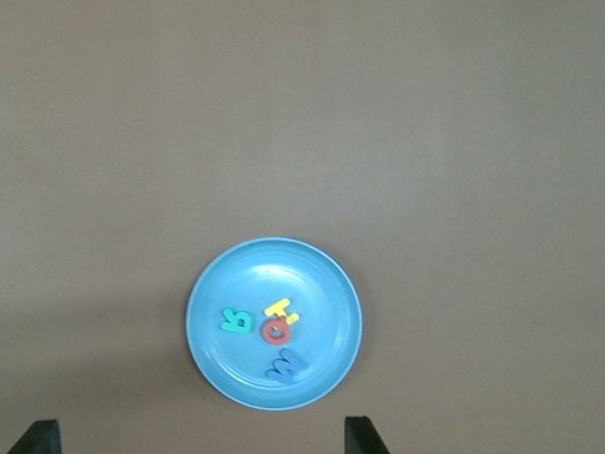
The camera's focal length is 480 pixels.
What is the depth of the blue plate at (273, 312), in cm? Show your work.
Real size ≈ 19.7 cm
Edges: (212, 262), (335, 385)
Size in pixels = √((335 - 212)² + (385 - 262)²) = 174 px
Distance from the camera = focal length × real size / size in pixels = 480 × 19.7 / 174 = 54.3 cm
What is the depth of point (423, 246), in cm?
55.9
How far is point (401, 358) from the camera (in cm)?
56.4
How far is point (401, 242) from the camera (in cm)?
56.0
